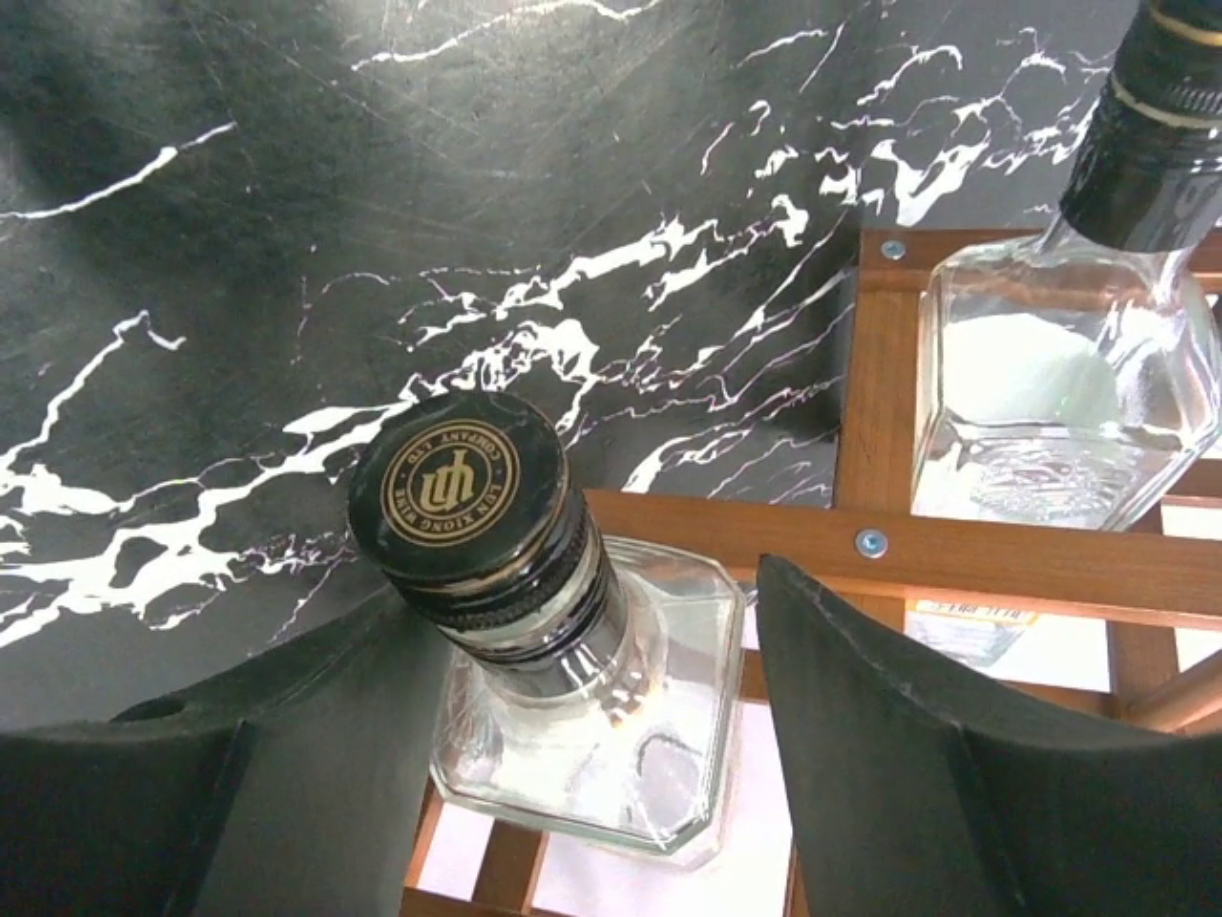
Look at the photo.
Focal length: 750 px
Camera depth of the black-capped bottle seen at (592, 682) relative to the black cap seen at (464, 507): farther.
Along the image's vertical axis, the black-capped bottle is displaced from the black cap seen at (464, 507) in this direction: down.
